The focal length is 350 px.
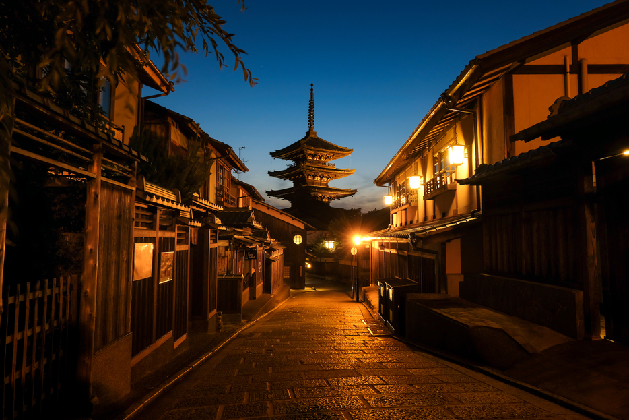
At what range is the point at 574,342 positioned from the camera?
5949 millimetres

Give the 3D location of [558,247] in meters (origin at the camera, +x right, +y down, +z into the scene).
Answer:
(4.74, 0.73, 6.72)

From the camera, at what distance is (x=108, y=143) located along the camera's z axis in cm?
487

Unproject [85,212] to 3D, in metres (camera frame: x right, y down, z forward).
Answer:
(-3.03, 0.03, 4.59)

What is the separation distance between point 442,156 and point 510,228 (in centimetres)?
814

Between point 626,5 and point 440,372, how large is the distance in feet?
36.4

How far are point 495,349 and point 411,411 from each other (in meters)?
2.86

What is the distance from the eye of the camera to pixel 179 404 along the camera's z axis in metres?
4.72

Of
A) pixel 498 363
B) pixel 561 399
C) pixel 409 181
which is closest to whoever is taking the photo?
pixel 561 399

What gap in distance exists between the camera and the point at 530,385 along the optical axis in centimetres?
507

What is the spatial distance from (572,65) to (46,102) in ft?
42.6

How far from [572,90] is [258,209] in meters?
26.6

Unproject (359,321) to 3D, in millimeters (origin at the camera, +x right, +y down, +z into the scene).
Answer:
(1862, 4552, 14188)

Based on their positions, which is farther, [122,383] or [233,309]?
[233,309]

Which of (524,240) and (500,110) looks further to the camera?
(500,110)

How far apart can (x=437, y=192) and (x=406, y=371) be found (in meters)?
10.2

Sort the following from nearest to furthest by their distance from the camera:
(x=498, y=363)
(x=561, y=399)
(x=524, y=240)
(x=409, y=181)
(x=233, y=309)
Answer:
(x=561, y=399) < (x=498, y=363) < (x=524, y=240) < (x=233, y=309) < (x=409, y=181)

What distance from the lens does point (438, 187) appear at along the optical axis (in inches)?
618

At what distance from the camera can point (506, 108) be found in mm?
10352

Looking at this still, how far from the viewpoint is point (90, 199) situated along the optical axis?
4.62 m

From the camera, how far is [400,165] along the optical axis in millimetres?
22969

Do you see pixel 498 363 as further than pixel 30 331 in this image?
Yes

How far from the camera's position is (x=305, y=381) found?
18.6ft
